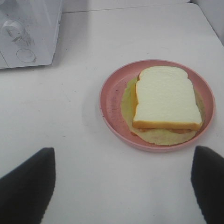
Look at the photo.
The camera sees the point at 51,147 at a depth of 40.9 centimeters.
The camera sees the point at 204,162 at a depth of 10.4 centimeters.
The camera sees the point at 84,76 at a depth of 51.1 centimeters.
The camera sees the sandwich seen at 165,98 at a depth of 39.0 centimeters.
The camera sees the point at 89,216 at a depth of 33.6 centimeters.
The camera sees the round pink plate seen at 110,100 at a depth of 44.8 centimeters.
